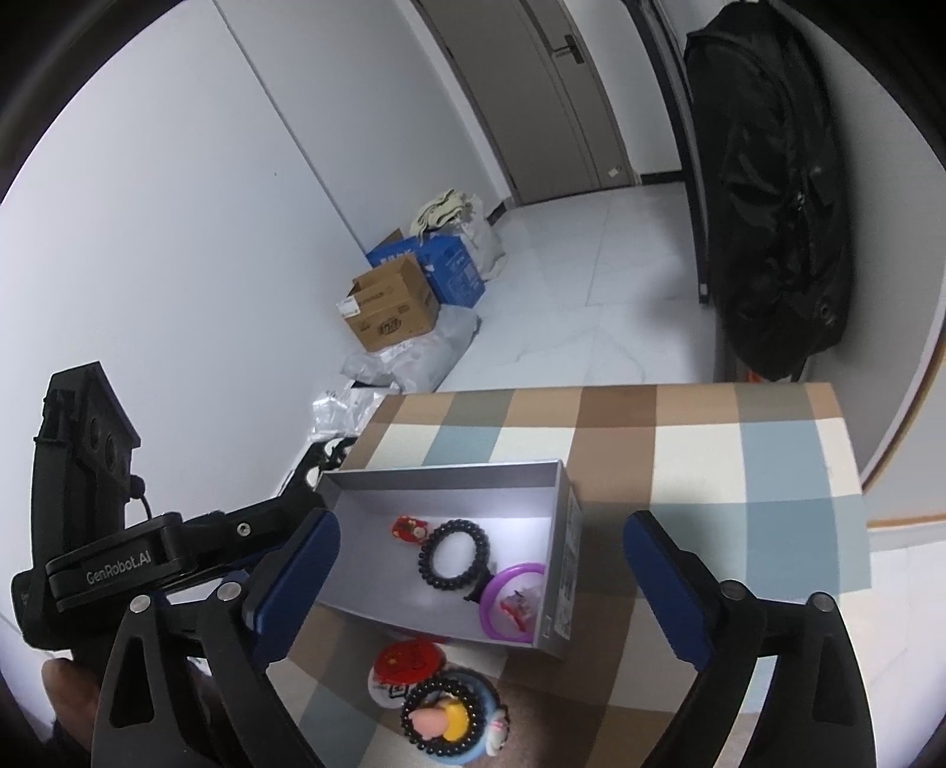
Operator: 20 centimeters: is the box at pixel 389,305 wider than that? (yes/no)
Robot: Yes
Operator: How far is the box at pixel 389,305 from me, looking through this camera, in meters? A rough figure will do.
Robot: 1.06 meters
